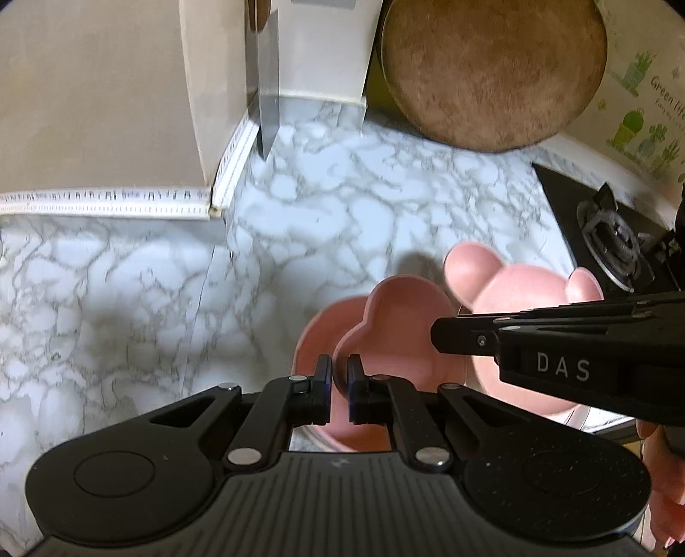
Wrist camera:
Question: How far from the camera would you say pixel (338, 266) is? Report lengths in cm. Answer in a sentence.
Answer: In camera coordinates, pixel (338, 266) has a depth of 33.8 cm.

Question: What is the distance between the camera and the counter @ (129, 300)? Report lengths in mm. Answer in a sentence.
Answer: The distance from the camera to the counter @ (129, 300) is 282 mm.

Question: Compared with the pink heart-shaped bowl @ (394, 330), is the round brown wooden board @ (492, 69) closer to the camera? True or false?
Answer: false

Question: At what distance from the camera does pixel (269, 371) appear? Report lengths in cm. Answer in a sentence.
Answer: The distance between the lens and pixel (269, 371) is 27.3 cm.

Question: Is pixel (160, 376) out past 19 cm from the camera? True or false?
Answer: true

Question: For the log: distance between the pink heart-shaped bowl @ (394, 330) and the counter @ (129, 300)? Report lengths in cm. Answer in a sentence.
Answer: The 3D distance between the pink heart-shaped bowl @ (394, 330) and the counter @ (129, 300) comes to 27.1 cm.

